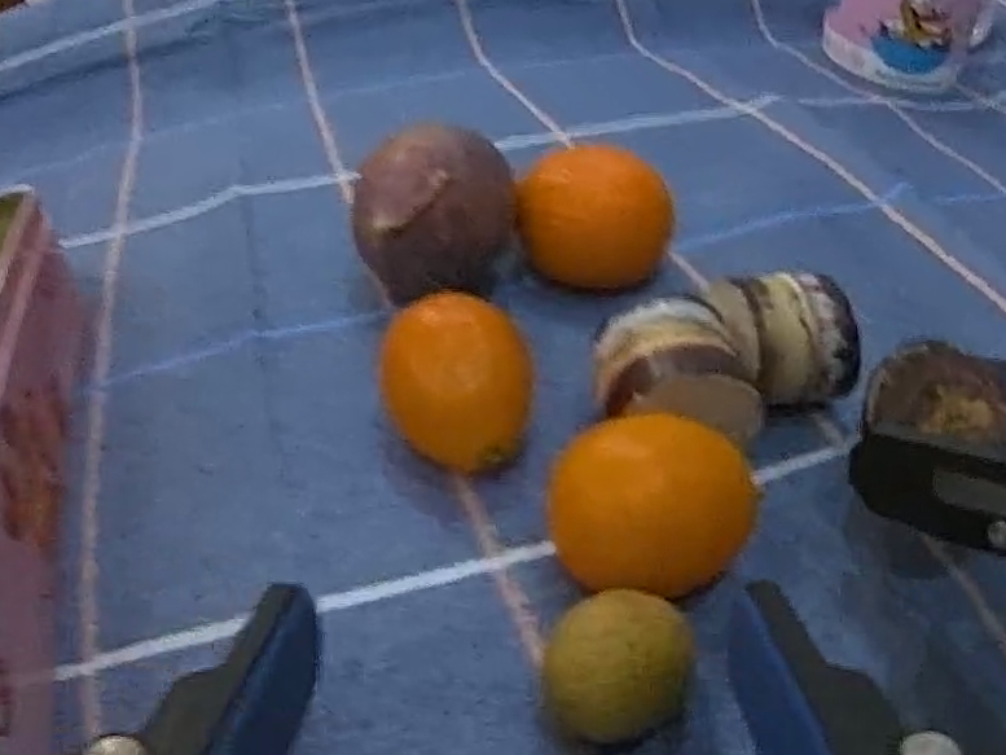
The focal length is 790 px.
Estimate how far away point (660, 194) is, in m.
0.220
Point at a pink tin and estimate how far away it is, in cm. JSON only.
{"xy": [908, 9], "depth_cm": 34.6}
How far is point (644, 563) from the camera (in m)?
0.137
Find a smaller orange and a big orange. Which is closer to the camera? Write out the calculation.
Smaller orange: at (455, 360), depth ≈ 16.5 cm
Big orange: at (649, 501), depth ≈ 13.6 cm
Compare the depths: 13.6 < 16.5
Answer: big orange
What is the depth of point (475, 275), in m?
0.214
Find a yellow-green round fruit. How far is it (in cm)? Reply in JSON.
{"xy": [620, 653], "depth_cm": 12.2}
